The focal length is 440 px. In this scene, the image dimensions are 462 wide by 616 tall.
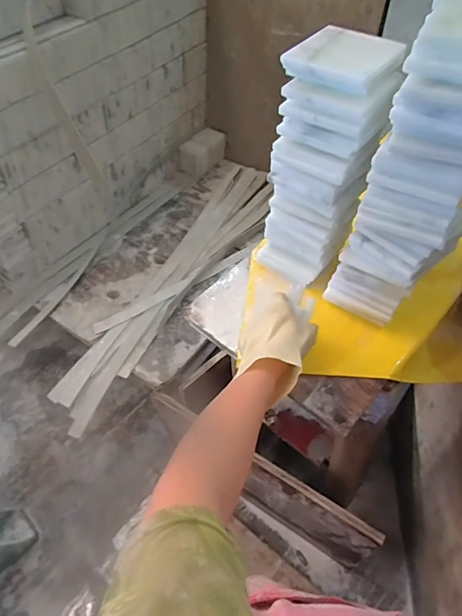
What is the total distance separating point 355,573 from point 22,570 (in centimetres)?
88.4

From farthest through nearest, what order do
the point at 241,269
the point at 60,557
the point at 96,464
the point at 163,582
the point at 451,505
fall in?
the point at 96,464
the point at 60,557
the point at 451,505
the point at 241,269
the point at 163,582

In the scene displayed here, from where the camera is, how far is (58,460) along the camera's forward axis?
4.503 feet

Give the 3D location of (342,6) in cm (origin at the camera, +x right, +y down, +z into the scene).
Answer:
(33.1, -89.5, 129.9)

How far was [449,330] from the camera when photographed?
779mm

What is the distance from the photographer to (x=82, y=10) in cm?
123.1

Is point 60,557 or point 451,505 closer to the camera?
point 451,505

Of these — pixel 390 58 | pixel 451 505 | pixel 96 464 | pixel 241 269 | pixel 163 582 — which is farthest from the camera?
pixel 96 464

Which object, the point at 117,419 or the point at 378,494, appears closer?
the point at 378,494

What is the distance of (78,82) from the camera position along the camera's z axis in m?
1.28

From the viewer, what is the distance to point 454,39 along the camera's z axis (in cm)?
36.2

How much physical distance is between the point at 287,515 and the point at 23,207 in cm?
115.6

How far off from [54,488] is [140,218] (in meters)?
0.97

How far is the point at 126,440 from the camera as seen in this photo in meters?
1.41

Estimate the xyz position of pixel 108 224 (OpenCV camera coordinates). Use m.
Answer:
(-0.456, -0.309, 1.624)

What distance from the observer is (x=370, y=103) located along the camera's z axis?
0.47m

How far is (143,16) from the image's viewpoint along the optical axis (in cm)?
134.3

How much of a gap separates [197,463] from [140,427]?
113.7 centimetres

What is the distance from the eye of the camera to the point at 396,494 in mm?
1207

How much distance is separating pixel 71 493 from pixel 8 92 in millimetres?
1120

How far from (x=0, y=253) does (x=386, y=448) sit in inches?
50.36

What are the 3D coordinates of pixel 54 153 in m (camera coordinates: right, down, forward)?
(-0.533, -0.468, 1.323)

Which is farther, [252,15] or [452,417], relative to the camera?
[252,15]
